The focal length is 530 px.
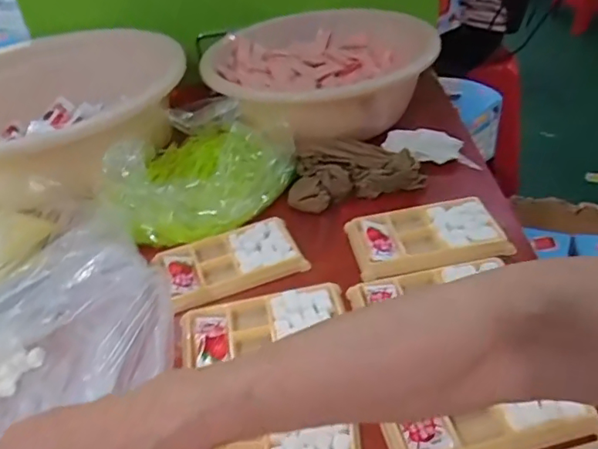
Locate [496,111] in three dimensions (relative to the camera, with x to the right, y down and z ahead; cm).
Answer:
(37.3, -21.4, 101.0)

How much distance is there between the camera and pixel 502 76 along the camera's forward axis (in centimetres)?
136.3

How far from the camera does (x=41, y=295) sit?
0.416m

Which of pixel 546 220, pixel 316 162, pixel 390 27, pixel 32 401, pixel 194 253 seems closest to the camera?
pixel 32 401

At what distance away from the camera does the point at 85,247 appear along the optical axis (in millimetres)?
447

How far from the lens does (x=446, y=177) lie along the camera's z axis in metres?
0.576

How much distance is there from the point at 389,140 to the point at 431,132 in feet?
0.157

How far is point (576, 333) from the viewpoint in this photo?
0.255 meters

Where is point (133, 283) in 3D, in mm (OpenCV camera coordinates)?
(-139, 49, 437)

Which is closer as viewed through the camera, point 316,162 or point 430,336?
point 430,336

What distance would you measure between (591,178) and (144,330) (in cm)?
163.7

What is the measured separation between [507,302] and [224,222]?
0.319 m

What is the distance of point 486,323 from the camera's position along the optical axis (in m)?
0.264

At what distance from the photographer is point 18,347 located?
41.6 cm

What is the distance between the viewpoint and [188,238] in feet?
1.739

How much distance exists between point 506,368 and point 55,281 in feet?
1.123

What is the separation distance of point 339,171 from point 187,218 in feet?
0.540

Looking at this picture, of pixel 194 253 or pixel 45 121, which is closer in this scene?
pixel 194 253

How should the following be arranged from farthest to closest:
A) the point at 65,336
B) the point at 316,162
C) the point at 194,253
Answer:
the point at 316,162, the point at 194,253, the point at 65,336

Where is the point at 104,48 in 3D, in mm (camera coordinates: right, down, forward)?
(-256, -231, 693)

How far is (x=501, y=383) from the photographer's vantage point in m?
0.275

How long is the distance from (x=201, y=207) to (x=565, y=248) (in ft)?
1.618
